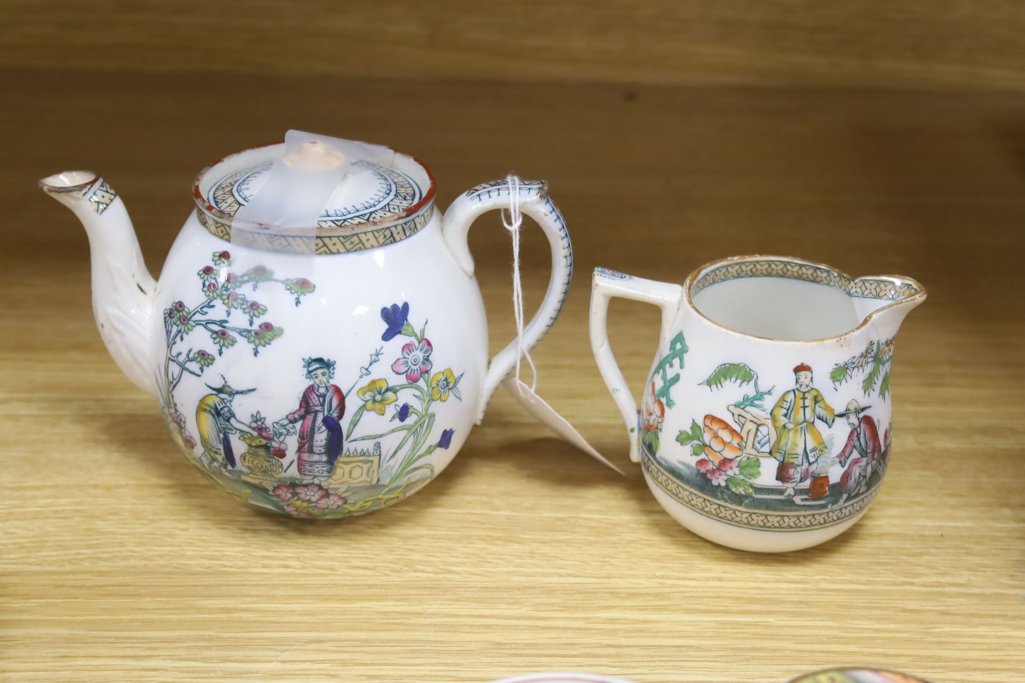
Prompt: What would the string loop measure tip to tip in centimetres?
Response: 9.0

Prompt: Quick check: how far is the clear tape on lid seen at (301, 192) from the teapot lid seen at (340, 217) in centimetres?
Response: 2.2

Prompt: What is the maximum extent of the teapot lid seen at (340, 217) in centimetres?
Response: 9.5

